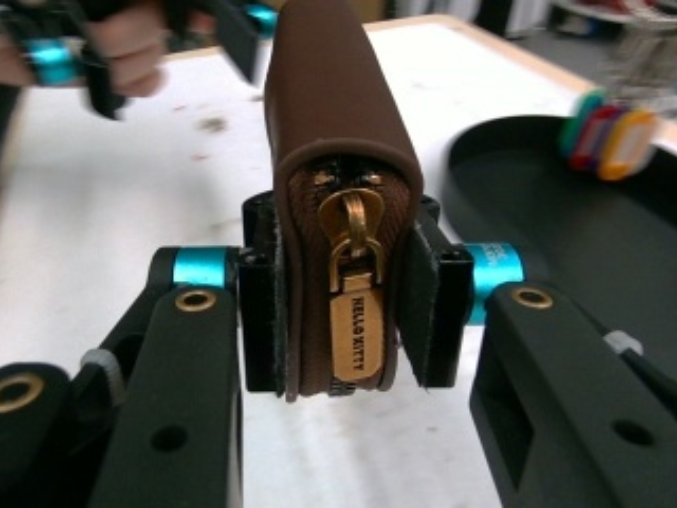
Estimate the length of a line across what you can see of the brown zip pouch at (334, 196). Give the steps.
Real span ≈ 2.9 cm
Endpoints: (276, 201), (421, 190)
Apparent span = √((421 − 276)² + (201 − 190)²) = 145 px
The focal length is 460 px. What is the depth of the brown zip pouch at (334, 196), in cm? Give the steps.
Distance from the camera = focal length × real span ÷ apparent span = 460 × 2.9 ÷ 145 = 9.2 cm
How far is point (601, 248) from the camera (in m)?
0.276
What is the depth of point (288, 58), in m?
0.119
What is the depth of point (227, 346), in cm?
6.5
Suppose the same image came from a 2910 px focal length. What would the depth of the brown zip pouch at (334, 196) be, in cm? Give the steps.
Distance from the camera = focal length × real span ÷ apparent span = 2910 × 2.9 ÷ 145 = 58.2 cm
